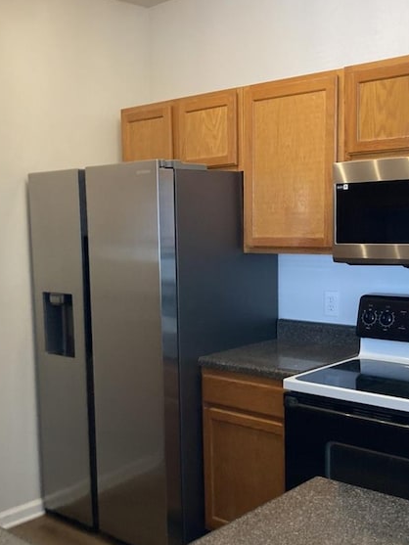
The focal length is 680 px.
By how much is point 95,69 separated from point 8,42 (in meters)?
0.51

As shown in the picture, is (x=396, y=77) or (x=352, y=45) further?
(x=352, y=45)

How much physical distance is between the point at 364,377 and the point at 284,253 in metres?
0.73

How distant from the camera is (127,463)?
2933 millimetres

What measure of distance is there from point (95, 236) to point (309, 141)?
100 cm

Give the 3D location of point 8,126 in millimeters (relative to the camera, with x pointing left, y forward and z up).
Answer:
(917, 3188, 679)

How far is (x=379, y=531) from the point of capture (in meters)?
1.15

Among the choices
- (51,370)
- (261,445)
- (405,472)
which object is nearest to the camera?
(405,472)

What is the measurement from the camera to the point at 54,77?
3.38 m

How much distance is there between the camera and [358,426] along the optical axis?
2290 millimetres

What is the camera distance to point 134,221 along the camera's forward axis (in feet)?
9.26

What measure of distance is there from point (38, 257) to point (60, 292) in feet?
0.71

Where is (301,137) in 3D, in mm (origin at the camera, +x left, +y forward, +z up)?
(-395, 2799, 546)

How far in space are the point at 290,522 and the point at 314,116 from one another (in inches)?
75.2

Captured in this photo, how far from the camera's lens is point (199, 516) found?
2913 mm

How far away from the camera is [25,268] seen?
3.27 metres

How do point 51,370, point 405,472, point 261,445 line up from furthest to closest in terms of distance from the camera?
point 51,370 > point 261,445 > point 405,472

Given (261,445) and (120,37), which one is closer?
(261,445)

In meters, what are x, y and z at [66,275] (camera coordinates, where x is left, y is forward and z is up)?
(0.64, 3.11, -0.01)

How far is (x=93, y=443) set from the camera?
3101mm

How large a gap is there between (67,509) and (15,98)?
1984 mm

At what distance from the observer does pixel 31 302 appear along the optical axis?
10.8 feet
